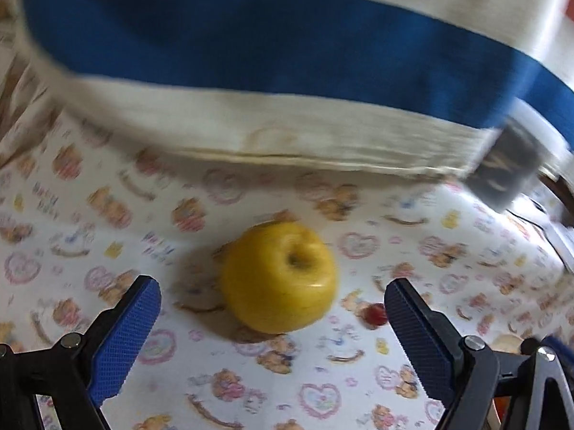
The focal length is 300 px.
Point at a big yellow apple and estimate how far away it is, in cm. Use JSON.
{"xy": [281, 271], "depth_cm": 18.8}
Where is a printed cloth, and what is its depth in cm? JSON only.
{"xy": [60, 209], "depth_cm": 23.6}
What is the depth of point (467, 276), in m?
0.26
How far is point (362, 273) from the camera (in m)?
0.28
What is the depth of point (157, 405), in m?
0.14
